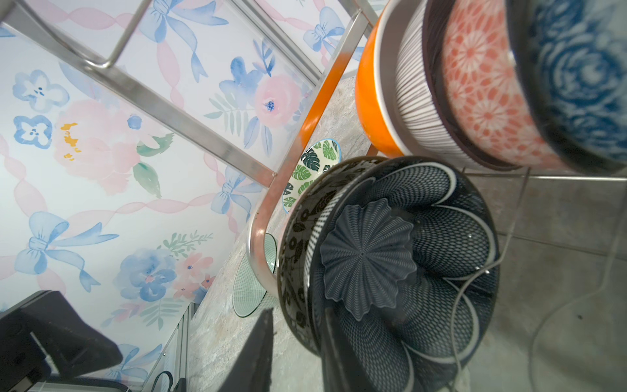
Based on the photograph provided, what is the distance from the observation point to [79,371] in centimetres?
15.5

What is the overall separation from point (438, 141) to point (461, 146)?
0.011 meters

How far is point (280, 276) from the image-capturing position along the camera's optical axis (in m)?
0.112

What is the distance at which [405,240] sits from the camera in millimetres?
154

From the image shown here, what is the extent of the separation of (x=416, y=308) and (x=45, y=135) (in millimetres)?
680

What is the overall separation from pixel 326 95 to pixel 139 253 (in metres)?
0.621

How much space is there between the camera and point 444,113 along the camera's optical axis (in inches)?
4.32

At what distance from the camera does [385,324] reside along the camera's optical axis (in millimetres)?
141

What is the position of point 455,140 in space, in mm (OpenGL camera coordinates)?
(82, 27, -113)

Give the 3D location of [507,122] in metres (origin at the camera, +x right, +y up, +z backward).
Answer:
(0.087, 0.028, -0.090)

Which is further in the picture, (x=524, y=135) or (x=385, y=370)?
(x=385, y=370)

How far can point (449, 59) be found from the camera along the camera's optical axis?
0.103 meters

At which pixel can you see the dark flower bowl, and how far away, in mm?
(407,253), 154 mm

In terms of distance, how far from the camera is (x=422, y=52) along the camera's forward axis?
108 millimetres

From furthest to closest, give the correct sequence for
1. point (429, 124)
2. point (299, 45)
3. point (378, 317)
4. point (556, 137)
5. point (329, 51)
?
point (299, 45) → point (329, 51) → point (378, 317) → point (429, 124) → point (556, 137)

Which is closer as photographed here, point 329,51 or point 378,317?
point 378,317

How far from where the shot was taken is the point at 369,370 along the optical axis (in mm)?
119

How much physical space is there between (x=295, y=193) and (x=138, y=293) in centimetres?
54.2
